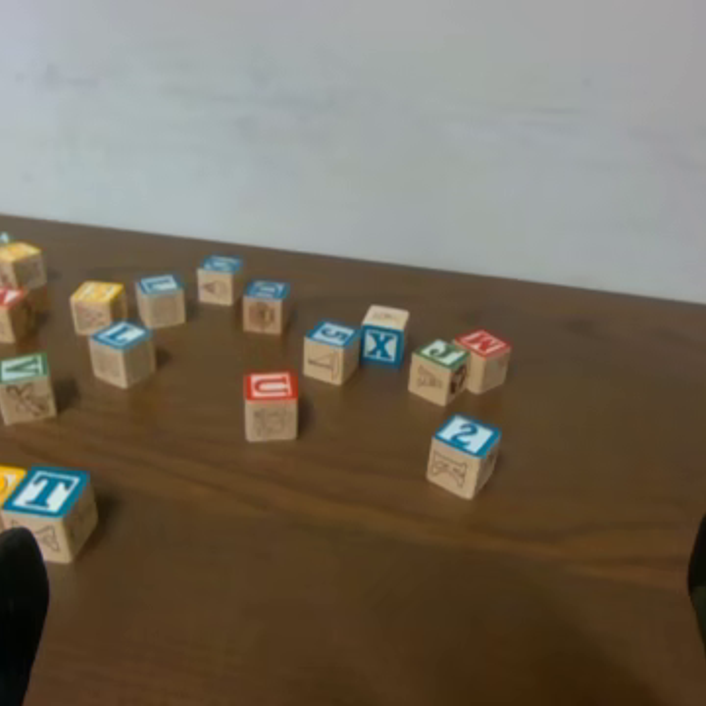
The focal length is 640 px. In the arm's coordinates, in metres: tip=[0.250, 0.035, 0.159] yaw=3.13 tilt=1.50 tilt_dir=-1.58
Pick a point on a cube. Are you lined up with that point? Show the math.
Cube: pixel (467, 440)
Where the gripper would land if it went straight down: below the image
Offset right in the image ≈ 0.066 m
Offset up in the image ≈ 0.214 m
Image right, in the arm's axes = (cos(yaw), sin(yaw)) = (cos(3.13), sin(3.13)) = (-1.000, 0.012)
Image up, in the arm's axes = (-sin(yaw), cos(yaw)) = (-0.012, -1.000)
Move = offset right · image right + offset up · image up = 0.066 · (-1.000, 0.012) + 0.214 · (-0.012, -1.000) = (-0.069, -0.213) m
New position = tip + move = (0.250, 0.035) + (-0.069, -0.213) = (0.181, -0.178) m
Length of the move = √((-0.069)² + (-0.213)²) = 0.224 m
Lined up (within 0.02 m)? 0.224 ≥ 0.02, so no
